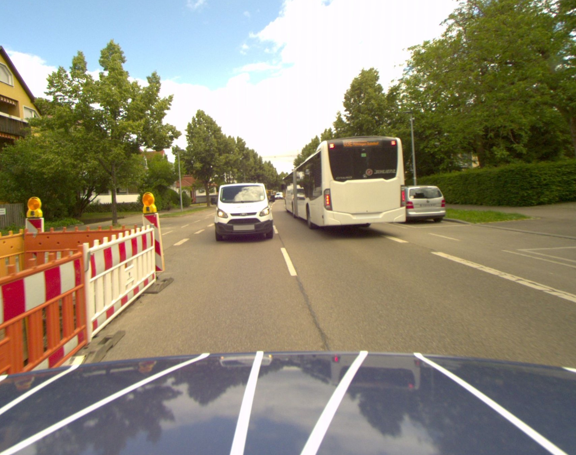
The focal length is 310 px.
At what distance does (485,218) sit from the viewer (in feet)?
42.1

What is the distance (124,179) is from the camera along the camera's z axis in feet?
72.6

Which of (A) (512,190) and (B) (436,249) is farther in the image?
(A) (512,190)

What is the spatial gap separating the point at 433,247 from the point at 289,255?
3853 mm

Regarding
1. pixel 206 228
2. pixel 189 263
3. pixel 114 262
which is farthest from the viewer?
pixel 206 228

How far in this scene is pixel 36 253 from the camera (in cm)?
486

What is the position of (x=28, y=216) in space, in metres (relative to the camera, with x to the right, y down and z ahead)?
(-13.84, -0.56, 15.12)

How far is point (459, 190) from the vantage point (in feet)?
69.5

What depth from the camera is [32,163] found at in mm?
14687

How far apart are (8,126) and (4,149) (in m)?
2.69

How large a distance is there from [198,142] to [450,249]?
32687 millimetres

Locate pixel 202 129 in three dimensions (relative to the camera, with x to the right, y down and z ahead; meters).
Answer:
(-10.93, -12.27, 36.80)

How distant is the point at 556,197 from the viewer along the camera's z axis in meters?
16.3

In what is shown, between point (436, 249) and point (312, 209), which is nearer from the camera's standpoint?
point (436, 249)

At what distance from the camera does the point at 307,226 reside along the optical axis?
14843mm

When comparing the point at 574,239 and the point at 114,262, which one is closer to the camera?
the point at 114,262

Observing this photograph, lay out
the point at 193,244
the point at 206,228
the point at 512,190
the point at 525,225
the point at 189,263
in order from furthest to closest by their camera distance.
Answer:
the point at 512,190 > the point at 206,228 > the point at 525,225 > the point at 193,244 > the point at 189,263

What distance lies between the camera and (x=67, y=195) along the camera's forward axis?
16324 mm

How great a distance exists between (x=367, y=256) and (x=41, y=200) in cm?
1660

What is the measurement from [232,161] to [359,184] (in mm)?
31293

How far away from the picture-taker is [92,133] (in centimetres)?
1527

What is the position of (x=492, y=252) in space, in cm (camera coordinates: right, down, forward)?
(484, 55, 797)

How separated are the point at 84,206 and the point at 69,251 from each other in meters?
22.3
